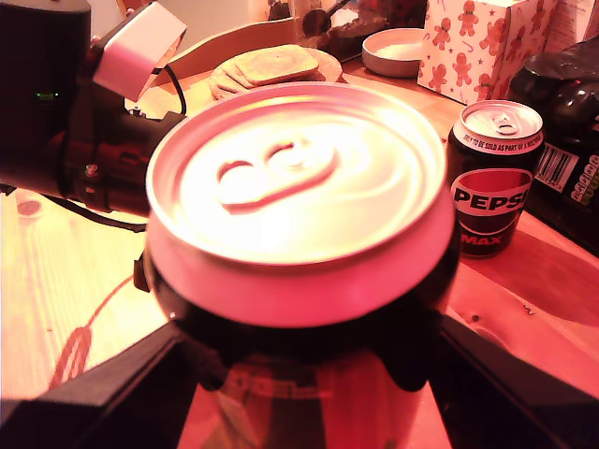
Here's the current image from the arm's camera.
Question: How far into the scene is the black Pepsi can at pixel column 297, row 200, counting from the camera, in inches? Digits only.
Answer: 3.1

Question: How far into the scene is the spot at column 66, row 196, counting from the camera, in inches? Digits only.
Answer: 9.9

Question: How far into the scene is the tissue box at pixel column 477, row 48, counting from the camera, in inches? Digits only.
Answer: 19.3

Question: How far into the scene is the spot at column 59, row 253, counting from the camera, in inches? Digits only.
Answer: 15.8

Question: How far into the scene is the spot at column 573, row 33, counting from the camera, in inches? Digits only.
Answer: 18.7

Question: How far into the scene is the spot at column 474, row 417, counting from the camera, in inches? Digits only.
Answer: 3.8

